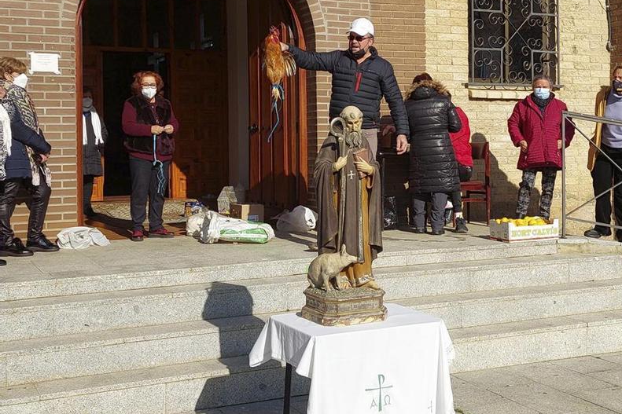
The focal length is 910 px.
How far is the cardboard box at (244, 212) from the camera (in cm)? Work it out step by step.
Endpoints: (229, 212), (264, 213)
True size ~ 37.9 cm
Size in pixels = sqrt((264 - 229)**2 + (213 - 212)**2) = 35 px
Distance from the camera = focal length * true size / size in pixels = 910 * 37.9 / 35 = 985.4 cm
